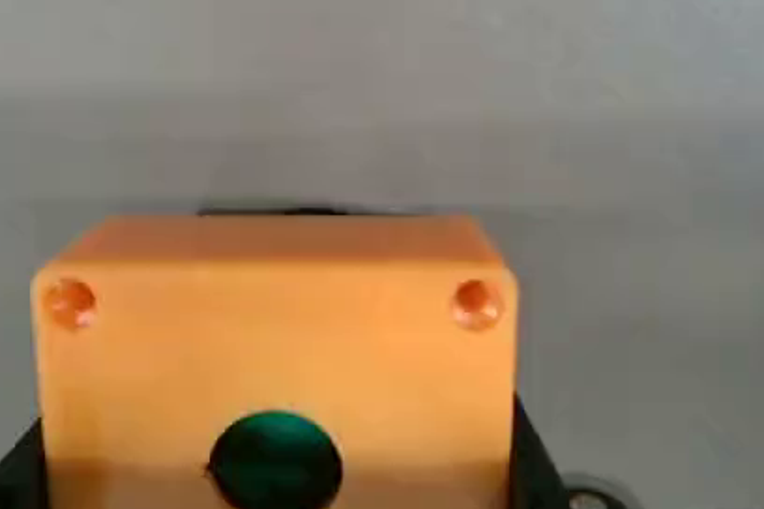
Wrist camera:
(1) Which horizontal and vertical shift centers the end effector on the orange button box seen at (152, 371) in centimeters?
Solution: 2.0 left, 2.3 up
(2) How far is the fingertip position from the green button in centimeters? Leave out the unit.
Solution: 3.5
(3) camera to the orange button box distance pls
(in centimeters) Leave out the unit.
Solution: 11.8
